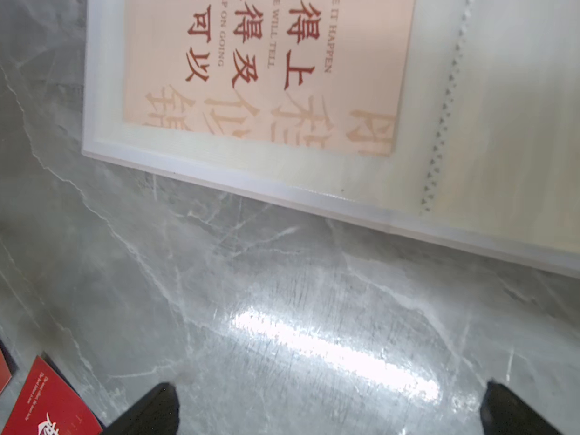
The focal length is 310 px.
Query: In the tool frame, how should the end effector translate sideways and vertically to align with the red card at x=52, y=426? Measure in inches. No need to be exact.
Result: You'd move 8 inches to the left and 5 inches down.
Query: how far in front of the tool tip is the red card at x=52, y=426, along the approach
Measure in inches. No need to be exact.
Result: That'd be 3 inches.
